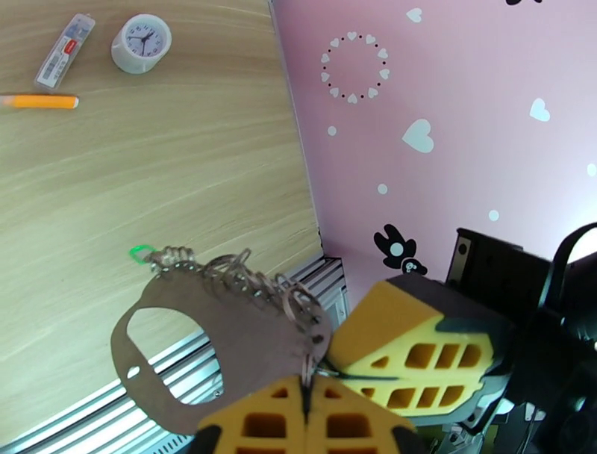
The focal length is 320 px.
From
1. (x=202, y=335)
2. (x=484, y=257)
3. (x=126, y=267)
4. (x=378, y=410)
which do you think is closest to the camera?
(x=378, y=410)

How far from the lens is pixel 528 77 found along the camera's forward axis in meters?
0.413

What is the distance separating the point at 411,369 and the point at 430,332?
0.015 meters

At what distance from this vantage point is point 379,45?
22.20 inches

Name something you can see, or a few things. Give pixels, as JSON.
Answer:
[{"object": "green key", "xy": [138, 253]}]

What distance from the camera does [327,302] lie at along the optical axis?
0.727m

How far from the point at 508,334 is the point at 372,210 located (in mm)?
613

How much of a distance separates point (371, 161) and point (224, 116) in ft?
1.095

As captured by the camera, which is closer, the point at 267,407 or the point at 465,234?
the point at 267,407

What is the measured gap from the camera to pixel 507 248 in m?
0.118

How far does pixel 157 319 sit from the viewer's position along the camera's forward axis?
1.279ft

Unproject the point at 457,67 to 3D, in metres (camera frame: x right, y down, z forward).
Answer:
(0.299, -0.328, 0.494)

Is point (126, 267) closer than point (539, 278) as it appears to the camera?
No

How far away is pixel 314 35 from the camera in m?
0.633

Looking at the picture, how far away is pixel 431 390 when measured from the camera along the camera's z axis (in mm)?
99

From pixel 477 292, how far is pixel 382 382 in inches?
2.88

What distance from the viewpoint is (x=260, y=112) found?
56.3 cm

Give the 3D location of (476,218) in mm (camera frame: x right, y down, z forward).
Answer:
(349, -32, 570)
